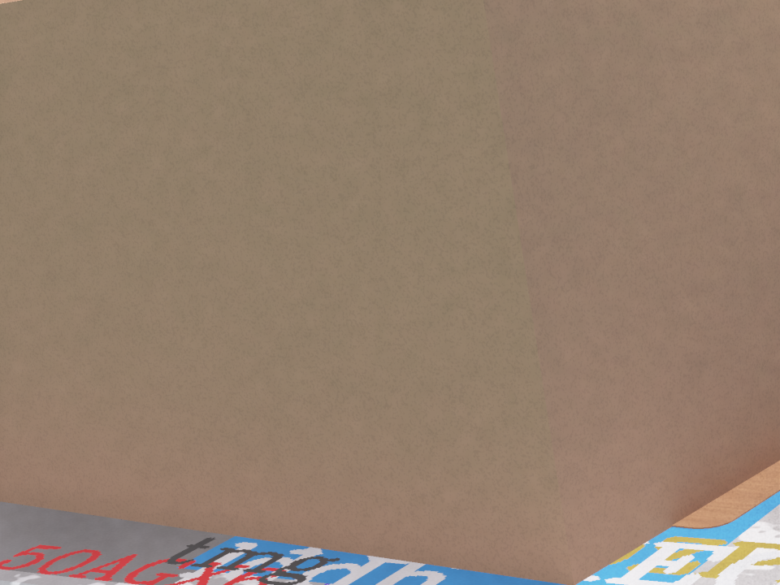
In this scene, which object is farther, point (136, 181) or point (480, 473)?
point (136, 181)

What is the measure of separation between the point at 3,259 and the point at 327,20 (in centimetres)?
17.9

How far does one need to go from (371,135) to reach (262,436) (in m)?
0.109

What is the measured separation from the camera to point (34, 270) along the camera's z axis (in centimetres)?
62.0

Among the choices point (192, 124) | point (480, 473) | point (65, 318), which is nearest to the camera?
point (480, 473)

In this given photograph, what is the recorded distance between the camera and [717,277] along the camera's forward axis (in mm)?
543

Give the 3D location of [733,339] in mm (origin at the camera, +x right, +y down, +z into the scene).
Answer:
(99, 13, 549)

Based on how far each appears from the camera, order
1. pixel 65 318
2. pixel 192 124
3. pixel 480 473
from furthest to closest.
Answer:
pixel 65 318
pixel 192 124
pixel 480 473

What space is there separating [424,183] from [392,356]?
0.053m

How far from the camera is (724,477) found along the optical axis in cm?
54.7

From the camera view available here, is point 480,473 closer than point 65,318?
Yes

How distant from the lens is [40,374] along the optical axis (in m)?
0.633

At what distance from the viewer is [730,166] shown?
547mm

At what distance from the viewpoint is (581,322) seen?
497 millimetres

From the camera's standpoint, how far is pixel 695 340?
0.535m

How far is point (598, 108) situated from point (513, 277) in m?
0.054

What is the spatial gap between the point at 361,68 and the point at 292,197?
0.159 feet

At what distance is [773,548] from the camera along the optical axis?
19.63 inches

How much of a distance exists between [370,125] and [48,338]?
17.3cm

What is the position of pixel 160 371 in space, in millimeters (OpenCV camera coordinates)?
(-71, 25, 589)

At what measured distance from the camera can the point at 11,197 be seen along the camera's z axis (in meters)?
0.618

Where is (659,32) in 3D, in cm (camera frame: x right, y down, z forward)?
(7.4, -7.1, 52.1)
